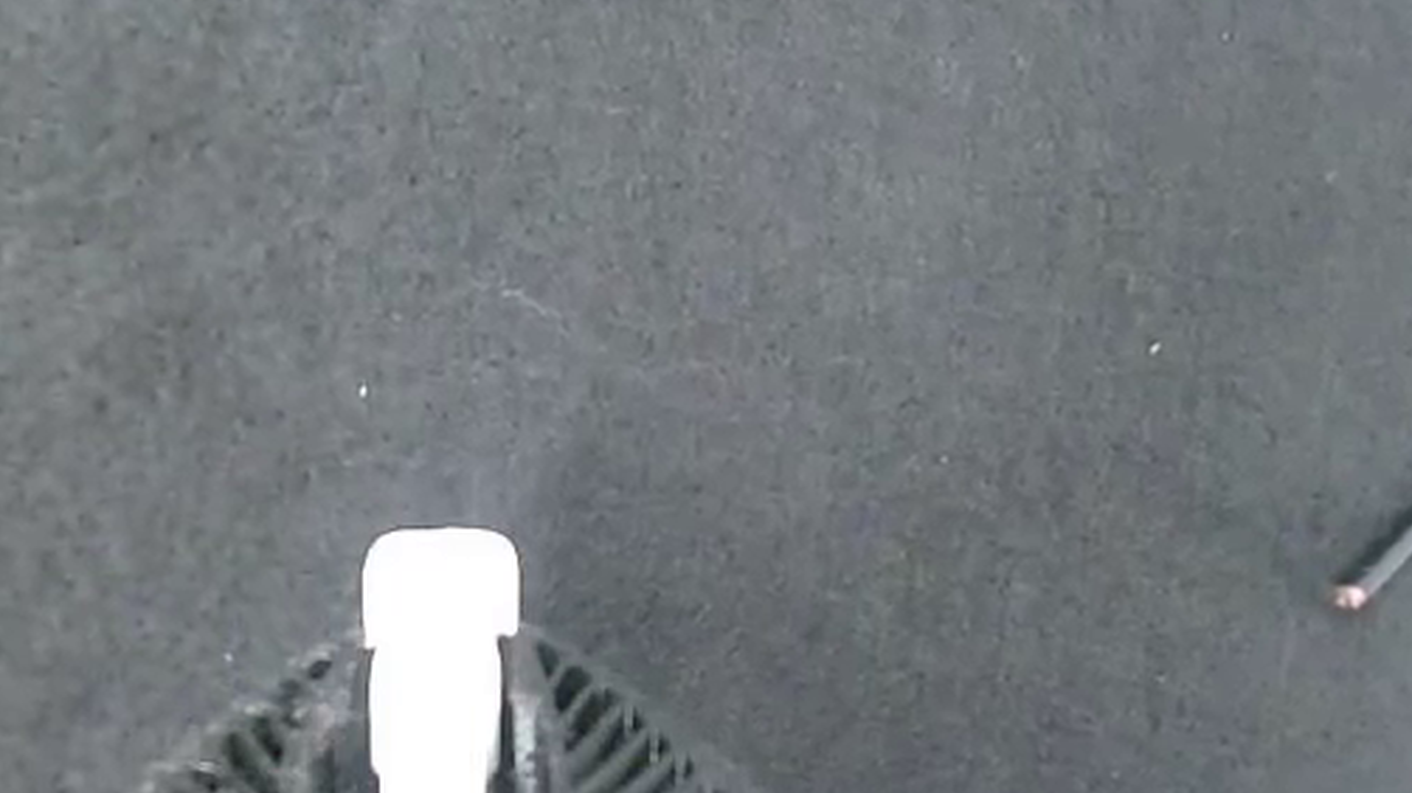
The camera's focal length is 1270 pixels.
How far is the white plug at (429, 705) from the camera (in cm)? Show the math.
Real size ≈ 1.2 cm
Edges: (369, 705), (499, 705)
Size in the image = 499 − 369 = 130 px
Depth = focal length × real size / size in the image = 1270 × 1.2 / 130 = 11.7 cm
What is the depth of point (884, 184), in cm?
17.3
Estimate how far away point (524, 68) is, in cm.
16.7
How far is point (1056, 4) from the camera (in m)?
0.177
